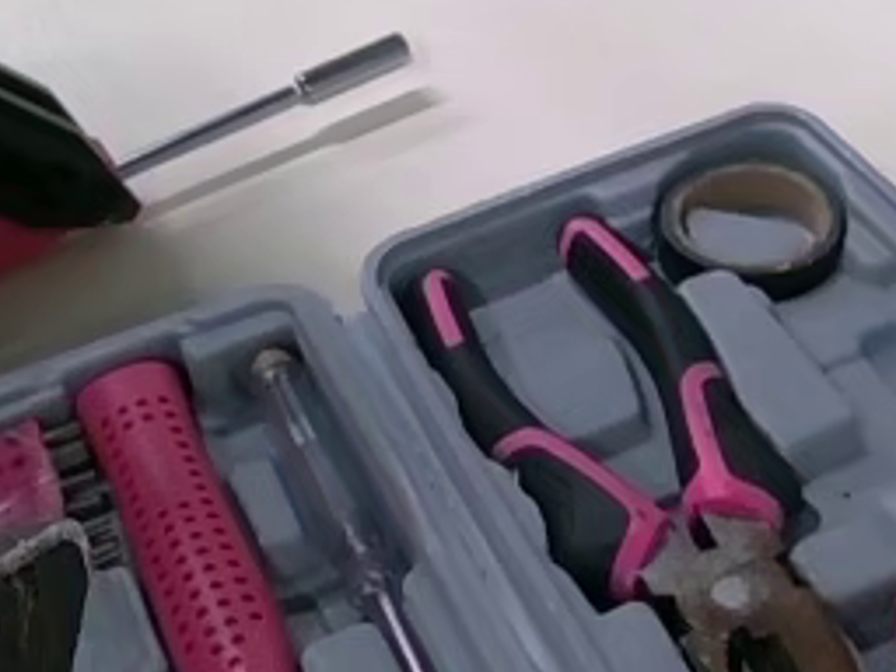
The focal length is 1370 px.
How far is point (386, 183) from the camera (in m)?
0.37
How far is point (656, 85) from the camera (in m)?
0.39
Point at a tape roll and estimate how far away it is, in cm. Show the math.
Position in the image: (761, 222)
Edge pixels: (656, 229), (845, 229)
Span in the image = 845 - 656 = 189 px
True span ≈ 4.3 cm
Distance from the camera = focal length * true span / span in the image = 1370 * 4.3 / 189 = 31.2 cm
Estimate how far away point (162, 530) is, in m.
0.27
